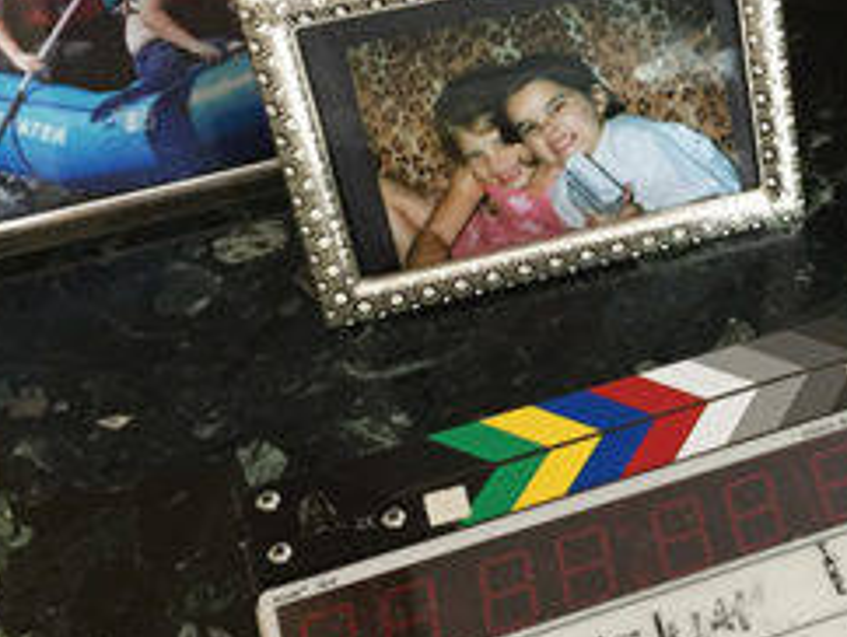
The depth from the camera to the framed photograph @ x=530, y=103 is 759 mm.
